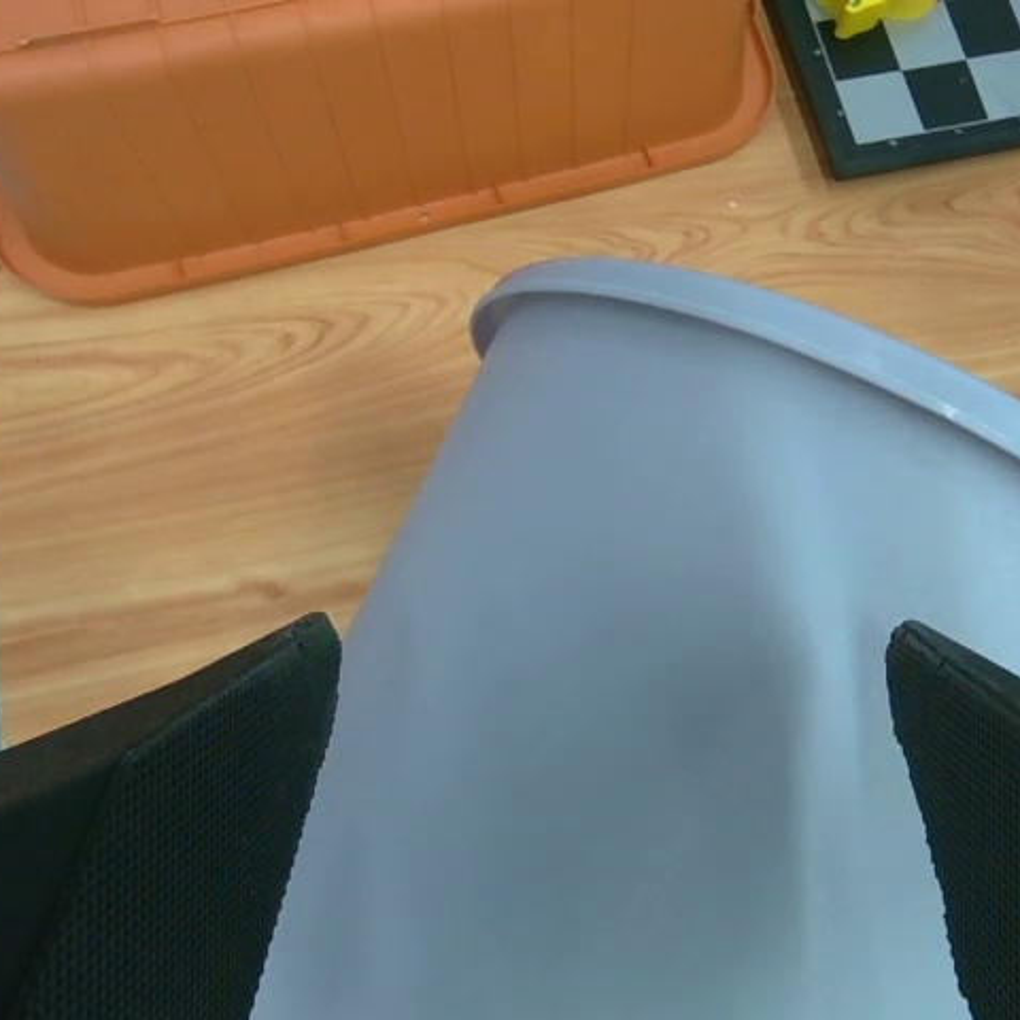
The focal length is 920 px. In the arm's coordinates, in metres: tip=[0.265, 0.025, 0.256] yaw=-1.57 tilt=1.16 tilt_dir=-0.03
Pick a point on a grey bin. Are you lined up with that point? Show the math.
Grey bin: pixel (613, 838)
Going straight down, the gripper lands at: (601, 655)
Offset right in the image ~ 0.003 m
Offset up in the image ~ -0.033 m
Image right, in the arm's axes = (cos(yaw), sin(yaw)) = (cos(-1.57), sin(-1.57)) = (0.001, -1.000)
Image up, in the arm's axes = (-sin(yaw), cos(yaw)) = (1.000, 0.001)
Move = offset right * image right + offset up * image up = 0.003 * (0.001, -1.000) + (-0.033) * (1.000, 0.001) = (-0.033, -0.003) m
Goal = tip + move = (0.265, 0.025) + (-0.033, -0.003) = (0.232, 0.022) m
Distance to move = sqrt((-0.033)**2 + (-0.003)**2) = 0.033 m
Lined up (within 0.02 m)? 0.033 >= 0.02, so no
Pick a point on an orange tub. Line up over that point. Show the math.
Orange tub: pixel (200, 139)
Going straight down, the gripper lands at: (601, 655)
Offset right in the image ~ -0.160 m
Offset up in the image ~ 0.222 m
Image right, in the arm's axes = (cos(yaw), sin(yaw)) = (cos(-1.57), sin(-1.57)) = (0.001, -1.000)
Image up, in the arm's axes = (-sin(yaw), cos(yaw)) = (1.000, 0.001)
Move = offset right * image right + offset up * image up = -0.160 * (0.001, -1.000) + 0.222 * (1.000, 0.001) = (0.222, 0.160) m
Goal = tip + move = (0.265, 0.025) + (0.222, 0.160) = (0.487, 0.185) m
Distance to move = sqrt(0.222**2 + 0.160**2) = 0.274 m
Already lined up (within 0.02 m)? 0.274 >= 0.02, so no
